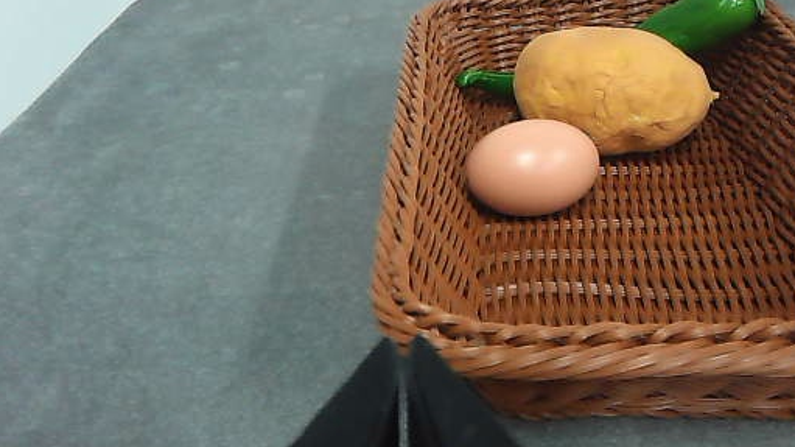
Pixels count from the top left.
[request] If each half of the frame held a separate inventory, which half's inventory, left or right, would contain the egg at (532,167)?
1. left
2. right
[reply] 2
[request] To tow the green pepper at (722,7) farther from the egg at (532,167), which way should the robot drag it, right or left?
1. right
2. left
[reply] 1
